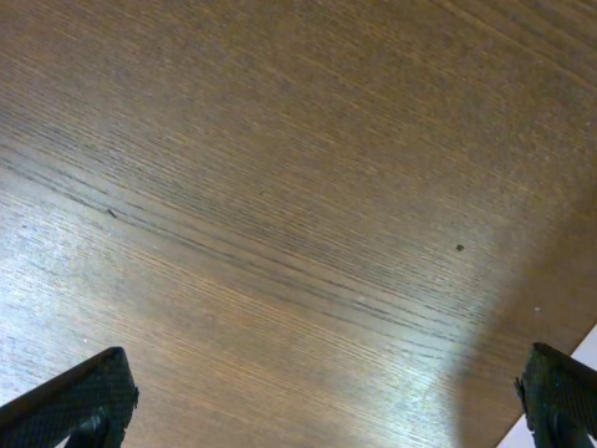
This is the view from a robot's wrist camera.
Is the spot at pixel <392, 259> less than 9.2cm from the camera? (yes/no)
No.

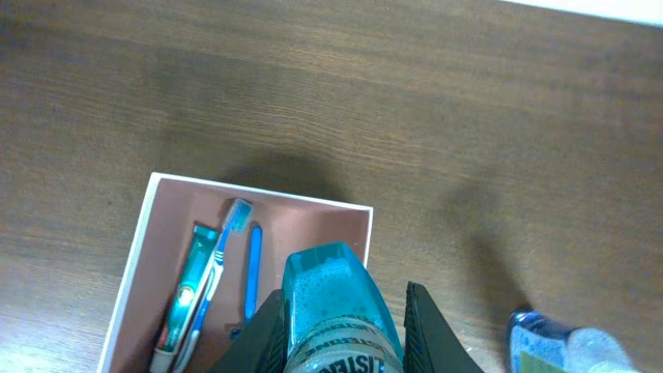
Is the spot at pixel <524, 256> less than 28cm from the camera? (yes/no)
No.

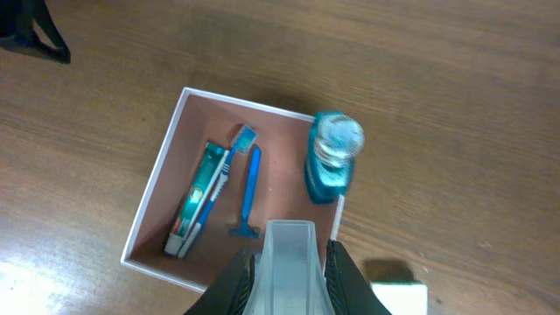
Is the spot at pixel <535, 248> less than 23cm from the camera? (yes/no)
No.

